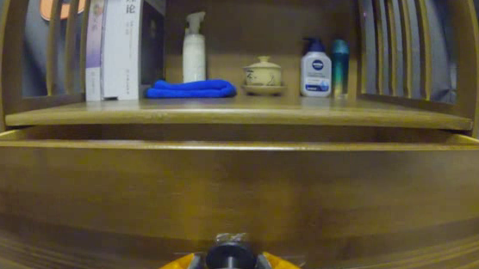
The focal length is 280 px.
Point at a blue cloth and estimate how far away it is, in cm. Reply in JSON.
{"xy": [215, 88], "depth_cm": 41.4}
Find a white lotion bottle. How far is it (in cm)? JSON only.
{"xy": [193, 39], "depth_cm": 48.1}
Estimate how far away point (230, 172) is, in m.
0.134
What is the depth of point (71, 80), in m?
0.367
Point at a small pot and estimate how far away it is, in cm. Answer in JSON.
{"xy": [262, 73], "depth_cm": 46.7}
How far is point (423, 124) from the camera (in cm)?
22.7
